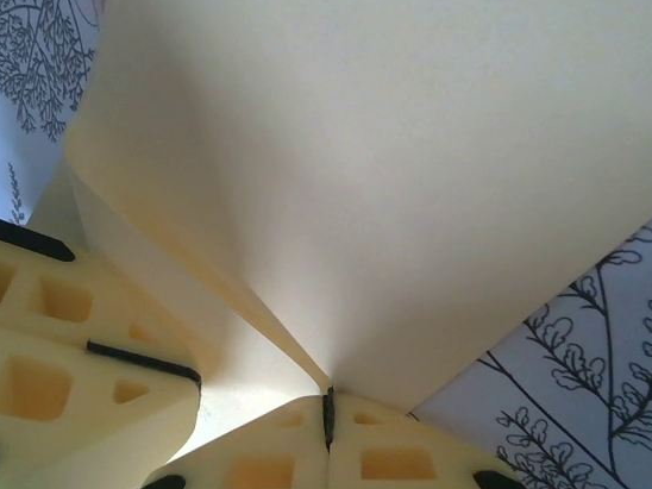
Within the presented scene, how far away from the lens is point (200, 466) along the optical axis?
6.6cm

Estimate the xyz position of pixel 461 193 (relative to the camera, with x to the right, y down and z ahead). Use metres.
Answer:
(0.020, -0.008, 0.069)

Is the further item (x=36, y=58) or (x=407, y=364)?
(x=36, y=58)

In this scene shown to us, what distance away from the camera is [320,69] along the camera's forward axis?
0.07 metres

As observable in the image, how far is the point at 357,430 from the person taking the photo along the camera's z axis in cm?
7.6

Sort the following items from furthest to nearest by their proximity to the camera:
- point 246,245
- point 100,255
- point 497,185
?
point 100,255, point 246,245, point 497,185

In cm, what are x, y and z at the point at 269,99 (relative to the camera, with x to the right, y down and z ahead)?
(-1.0, -2.5, 8.1)

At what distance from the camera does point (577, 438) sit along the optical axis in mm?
71

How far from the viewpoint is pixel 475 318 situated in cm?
7.3

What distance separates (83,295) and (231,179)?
37 millimetres

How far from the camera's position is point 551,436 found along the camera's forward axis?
73mm

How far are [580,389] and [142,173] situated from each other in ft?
0.31

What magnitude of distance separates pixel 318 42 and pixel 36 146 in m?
0.09

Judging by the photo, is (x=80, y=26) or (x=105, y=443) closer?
(x=105, y=443)

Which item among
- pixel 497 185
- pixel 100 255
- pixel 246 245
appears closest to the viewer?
pixel 497 185

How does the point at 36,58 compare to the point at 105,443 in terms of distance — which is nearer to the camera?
the point at 105,443

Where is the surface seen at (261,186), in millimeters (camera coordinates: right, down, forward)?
(-12, -11, 88)

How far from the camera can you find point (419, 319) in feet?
0.26

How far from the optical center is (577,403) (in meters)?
0.07

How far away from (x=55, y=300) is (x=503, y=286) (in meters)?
0.08

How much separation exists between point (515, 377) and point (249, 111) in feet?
0.21

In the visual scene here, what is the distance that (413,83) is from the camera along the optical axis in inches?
2.66

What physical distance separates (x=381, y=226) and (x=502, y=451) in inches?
1.70
